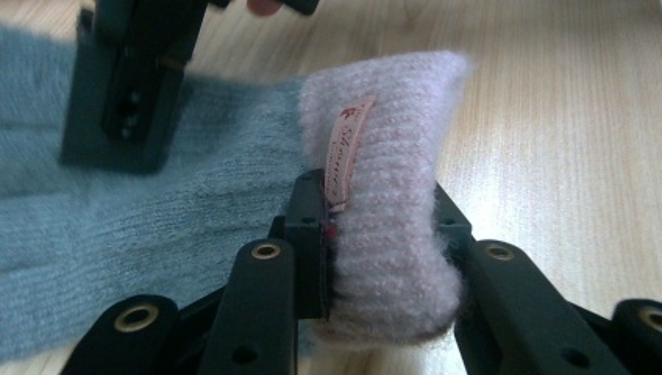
1. Estimate depth: the small woven label at (x=348, y=157). A rough figure will do.
approximately 9cm
2. Checking: how far is the small woven label at (x=348, y=157) from pixel (x=408, y=257)? A rough figure will do.
approximately 3cm
3. Pixel (x=648, y=177) and pixel (x=300, y=186): which of them is farther from the lens?
pixel (x=648, y=177)
4. What's the z-distance of pixel (x=366, y=150) from the camera? A rough figure will do.
approximately 9cm
5. How far is pixel (x=124, y=202) from me, looking through this camera? A rough figure will do.
approximately 12cm
6. what is distance of pixel (x=122, y=178) to the camera
A rough figure will do.
approximately 12cm
7. I need to know: is pixel (x=361, y=189) over 20cm from the camera? (Y/N)
N
